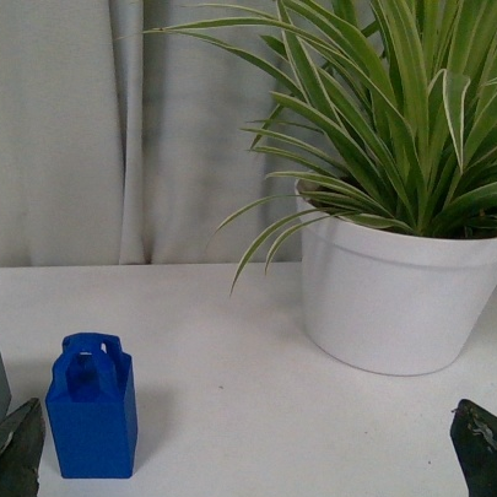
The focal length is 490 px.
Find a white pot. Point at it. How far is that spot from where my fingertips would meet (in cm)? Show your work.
Where the fingertips would meet: at (236, 410), depth ≈ 10.0 cm
White pot: at (406, 295), depth ≈ 36.0 cm
Forward = object depth - fingertip depth = 36.0 - 10.0 = 26.0 cm
Right of the fingertips ≈ 14.6 cm
Down from the fingertips ≈ -2.6 cm
Distance = sqrt(forward^2 + right^2 + down^2) = sqrt(26.0^2 + 14.6^2 + (-2.6)^2) = 29.9 cm
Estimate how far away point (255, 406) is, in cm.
38.1
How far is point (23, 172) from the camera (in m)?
0.522
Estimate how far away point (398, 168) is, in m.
0.371
